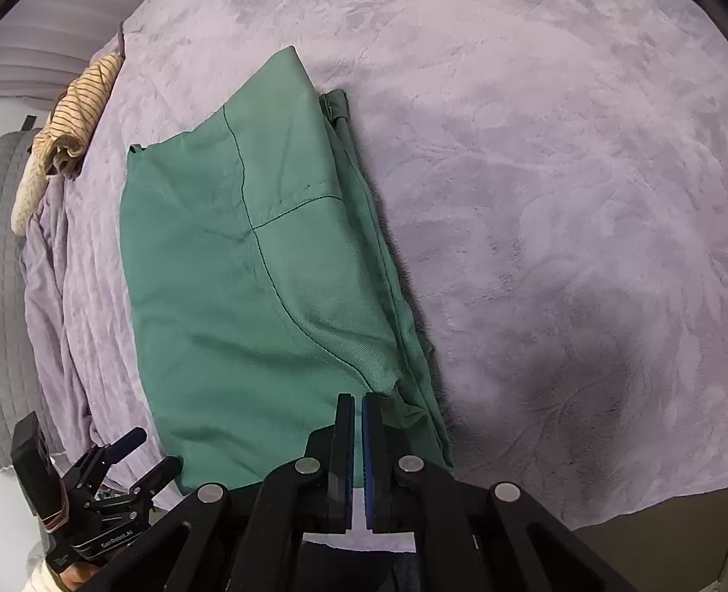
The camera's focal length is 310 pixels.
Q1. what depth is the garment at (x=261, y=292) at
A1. About 165 millimetres from the camera.

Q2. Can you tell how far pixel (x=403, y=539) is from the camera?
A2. Maybe 173 millimetres.

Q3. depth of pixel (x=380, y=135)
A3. Pixel (x=380, y=135) sits about 176 millimetres away.

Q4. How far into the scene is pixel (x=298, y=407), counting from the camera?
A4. 161 millimetres.

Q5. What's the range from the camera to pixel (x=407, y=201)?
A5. 162 millimetres from the camera.

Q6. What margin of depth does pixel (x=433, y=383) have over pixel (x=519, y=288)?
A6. 23 millimetres, approximately.

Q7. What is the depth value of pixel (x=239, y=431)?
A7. It's roughly 174 millimetres from the lens.

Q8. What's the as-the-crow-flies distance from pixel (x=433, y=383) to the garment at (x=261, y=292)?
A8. Close to 105 millimetres.

